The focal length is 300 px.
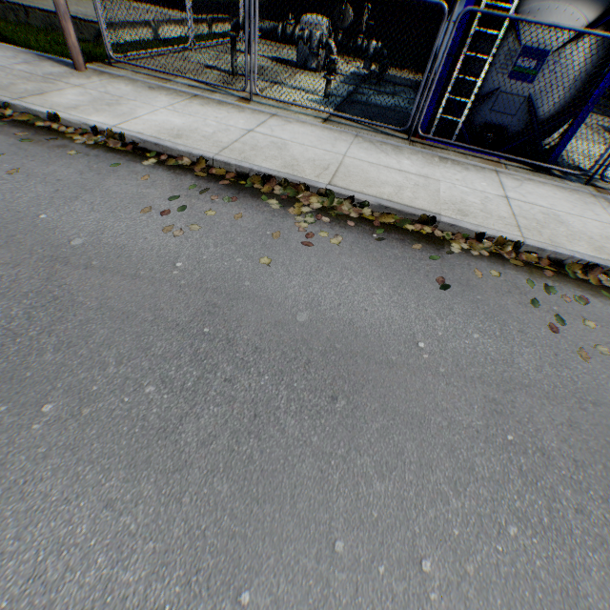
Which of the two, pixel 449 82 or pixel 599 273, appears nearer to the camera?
pixel 599 273

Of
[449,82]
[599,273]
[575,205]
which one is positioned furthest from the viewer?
[449,82]

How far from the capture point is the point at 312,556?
177 centimetres

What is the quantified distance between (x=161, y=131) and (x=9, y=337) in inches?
169

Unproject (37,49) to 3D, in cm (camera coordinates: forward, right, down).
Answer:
(753, -660, -632)

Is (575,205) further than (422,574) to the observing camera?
Yes

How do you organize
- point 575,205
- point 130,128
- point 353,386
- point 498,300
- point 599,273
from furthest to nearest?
point 575,205
point 130,128
point 599,273
point 498,300
point 353,386

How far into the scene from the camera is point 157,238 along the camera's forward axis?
11.7 ft

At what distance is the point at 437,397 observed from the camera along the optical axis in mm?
2613

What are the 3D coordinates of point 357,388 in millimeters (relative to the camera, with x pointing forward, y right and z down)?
(2570, 446, 703)

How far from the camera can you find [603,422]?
2.67 metres

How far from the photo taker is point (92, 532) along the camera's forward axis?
1712 millimetres

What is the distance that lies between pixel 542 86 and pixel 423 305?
5.48 m

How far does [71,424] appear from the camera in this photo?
2.07 metres

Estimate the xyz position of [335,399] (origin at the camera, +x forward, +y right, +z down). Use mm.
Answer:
(2471, 251, 768)

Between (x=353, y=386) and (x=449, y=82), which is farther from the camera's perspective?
(x=449, y=82)

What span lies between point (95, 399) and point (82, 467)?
1.51ft

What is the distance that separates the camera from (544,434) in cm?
252

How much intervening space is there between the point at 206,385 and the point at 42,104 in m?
6.32

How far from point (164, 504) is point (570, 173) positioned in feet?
28.5

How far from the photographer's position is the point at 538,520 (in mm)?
2066

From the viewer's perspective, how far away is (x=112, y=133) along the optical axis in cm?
502

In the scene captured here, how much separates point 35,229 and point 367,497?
422 centimetres
